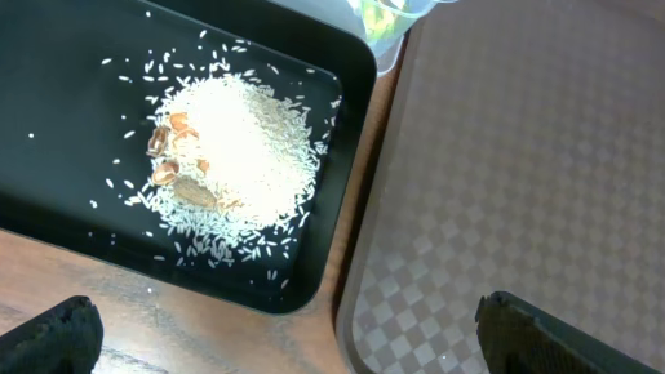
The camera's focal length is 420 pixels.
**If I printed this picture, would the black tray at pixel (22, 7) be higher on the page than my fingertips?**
Yes.

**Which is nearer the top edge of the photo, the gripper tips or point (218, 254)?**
Point (218, 254) is nearer the top of the photo than the gripper tips.

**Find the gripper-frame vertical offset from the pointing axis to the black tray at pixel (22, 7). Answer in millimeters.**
For the arm to point straight at the black tray at pixel (22, 7), its up/down shift in the gripper's frame is 47 mm up.

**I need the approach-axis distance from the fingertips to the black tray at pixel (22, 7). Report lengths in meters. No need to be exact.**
Roughly 0.23 m.

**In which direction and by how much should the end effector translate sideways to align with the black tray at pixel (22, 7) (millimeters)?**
For the black tray at pixel (22, 7): 178 mm to the left.

